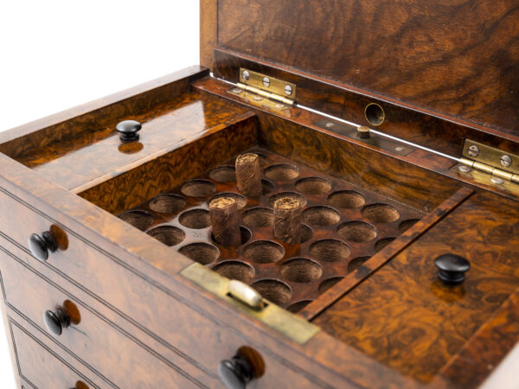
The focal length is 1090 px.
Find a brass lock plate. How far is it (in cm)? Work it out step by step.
Pixel: (261, 315)
Endpoints: (185, 268), (311, 337)
Span in the image = √((311 - 185)² + (337 - 268)²) = 144 px
Physical span ≈ 7.1 cm
Distance = focal length × physical span / span in the image = 1090 × 7.1 / 144 = 53.7 cm
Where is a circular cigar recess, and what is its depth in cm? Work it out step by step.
Pixel: (273, 290)
Endpoints: (253, 283), (290, 296)
Span in the image = √((290 - 253)² + (296 - 283)²) = 39 px
Physical span ≈ 2.3 cm
Distance = focal length × physical span / span in the image = 1090 × 2.3 / 39 = 64.3 cm
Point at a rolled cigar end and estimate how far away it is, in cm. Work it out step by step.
Pixel: (225, 221)
Endpoints: (220, 197), (230, 246)
Span in the image = √((230 - 220)² + (246 - 197)²) = 50 px
Physical span ≈ 3.0 cm
Distance = focal length × physical span / span in the image = 1090 × 3.0 / 50 = 65.4 cm
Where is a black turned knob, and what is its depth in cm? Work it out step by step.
Pixel: (451, 268)
Endpoints: (434, 264), (467, 271)
Span in the image = √((467 - 434)² + (271 - 264)²) = 34 px
Physical span ≈ 1.8 cm
Distance = focal length × physical span / span in the image = 1090 × 1.8 / 34 = 57.7 cm
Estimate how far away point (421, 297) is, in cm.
56.9
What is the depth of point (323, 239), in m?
0.65
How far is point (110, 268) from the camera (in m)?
0.61
